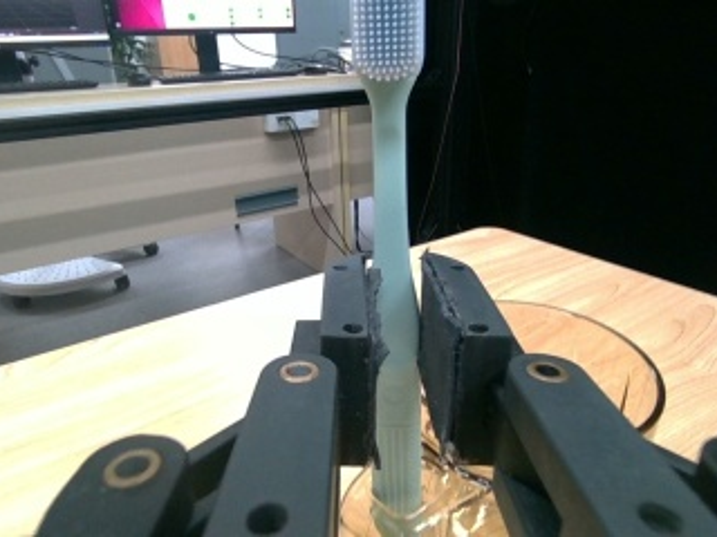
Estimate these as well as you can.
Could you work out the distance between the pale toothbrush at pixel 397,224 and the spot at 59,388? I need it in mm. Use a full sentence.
Measured in 3D, the distance from the pale toothbrush at pixel 397,224 to the spot at 59,388 is 301 mm.
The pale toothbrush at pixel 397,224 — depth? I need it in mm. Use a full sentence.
The depth of the pale toothbrush at pixel 397,224 is 103 mm.
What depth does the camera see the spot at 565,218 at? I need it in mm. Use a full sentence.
The camera sees the spot at 565,218 at a depth of 1362 mm.
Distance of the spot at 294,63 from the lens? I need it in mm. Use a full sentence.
The range from the camera to the spot at 294,63 is 1796 mm.
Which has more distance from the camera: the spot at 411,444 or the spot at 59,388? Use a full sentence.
From the camera's viewpoint, the farther of the spot at 59,388 and the spot at 411,444 is the spot at 59,388.
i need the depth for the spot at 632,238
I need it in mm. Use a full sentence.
From where the picture was taken, the spot at 632,238 is about 1204 mm away.
